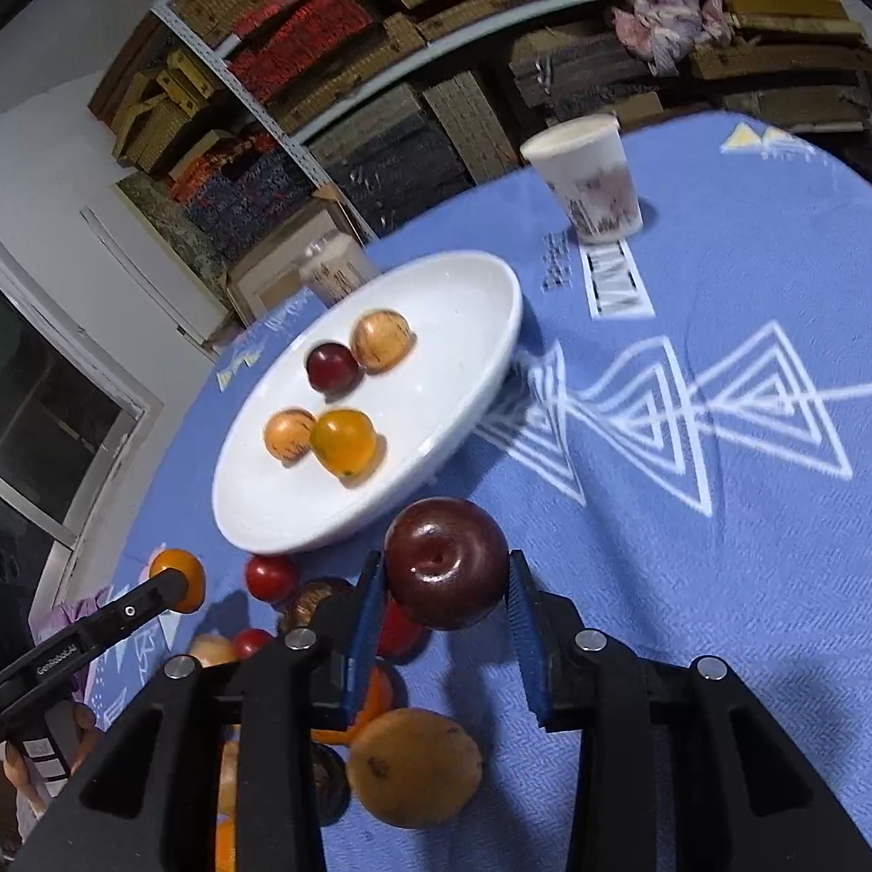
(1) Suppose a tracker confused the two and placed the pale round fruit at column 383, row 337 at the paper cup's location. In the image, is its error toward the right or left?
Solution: Right.
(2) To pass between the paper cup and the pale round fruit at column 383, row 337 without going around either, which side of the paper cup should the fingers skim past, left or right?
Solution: Left.
